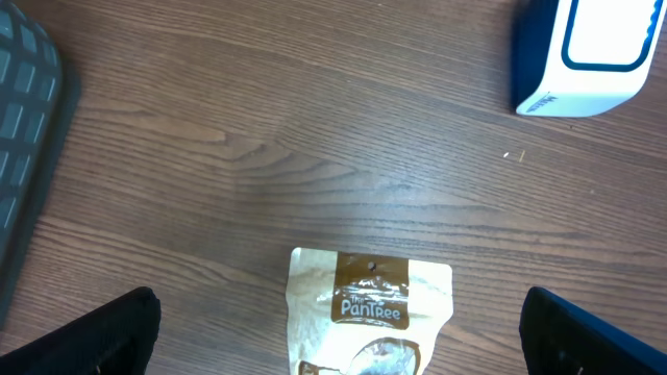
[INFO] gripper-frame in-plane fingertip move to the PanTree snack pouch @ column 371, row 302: Right: 3.4 centimeters, down: 15.9 centimeters.
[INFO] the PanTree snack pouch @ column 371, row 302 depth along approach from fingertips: 16.3 centimeters.
